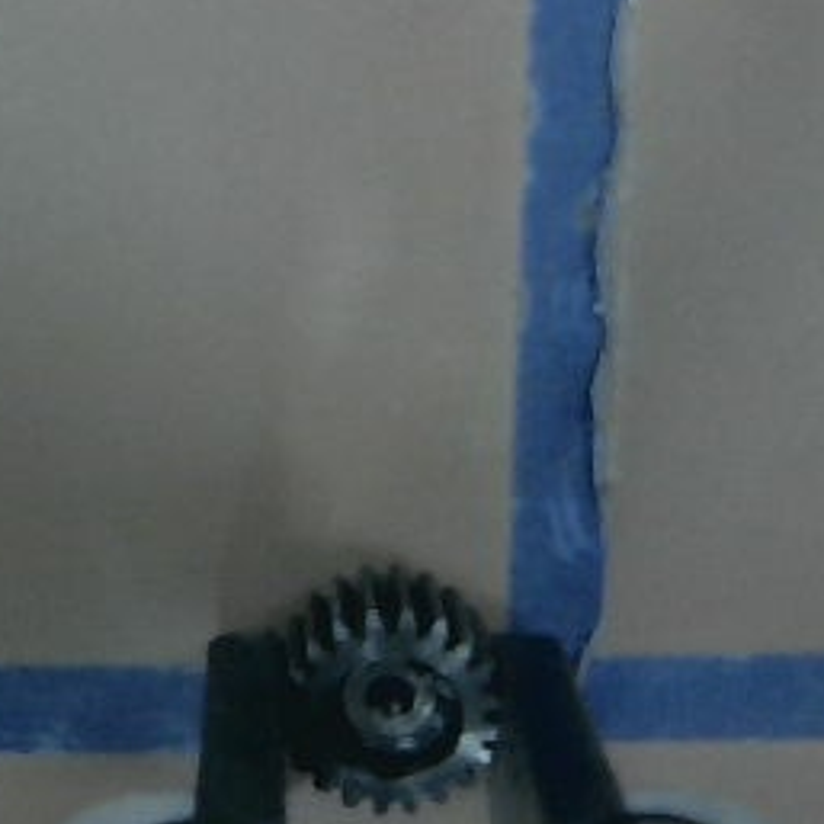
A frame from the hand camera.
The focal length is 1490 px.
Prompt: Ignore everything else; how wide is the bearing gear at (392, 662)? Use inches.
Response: 0.8 inches

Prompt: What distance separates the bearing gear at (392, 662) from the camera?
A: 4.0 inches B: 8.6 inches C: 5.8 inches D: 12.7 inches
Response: C

